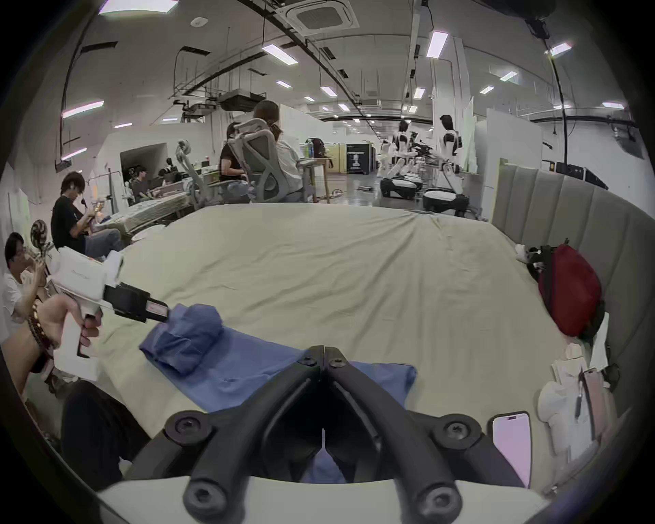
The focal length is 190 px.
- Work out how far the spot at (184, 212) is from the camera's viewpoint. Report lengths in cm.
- 183.8 centimeters
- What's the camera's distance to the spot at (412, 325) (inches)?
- 12.4 inches
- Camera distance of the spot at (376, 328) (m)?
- 0.316 meters
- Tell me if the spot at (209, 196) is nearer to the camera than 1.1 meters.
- no
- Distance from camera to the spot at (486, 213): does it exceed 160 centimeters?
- yes
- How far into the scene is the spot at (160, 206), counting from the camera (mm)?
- 1490 millimeters
